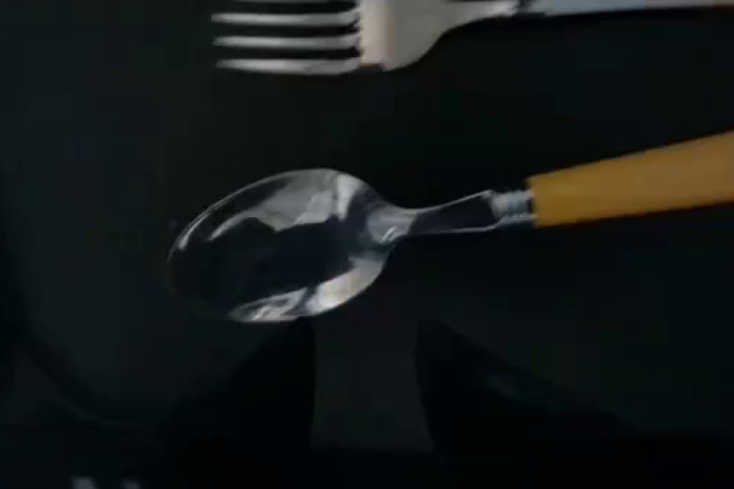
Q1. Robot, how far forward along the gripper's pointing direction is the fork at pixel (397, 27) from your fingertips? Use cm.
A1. 4.4 centimeters

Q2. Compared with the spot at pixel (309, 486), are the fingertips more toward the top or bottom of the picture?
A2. top

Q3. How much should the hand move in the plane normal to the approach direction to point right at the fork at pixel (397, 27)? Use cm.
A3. right 0.9 centimeters, then up 7.3 centimeters

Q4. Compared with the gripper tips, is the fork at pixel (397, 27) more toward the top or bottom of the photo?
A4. top

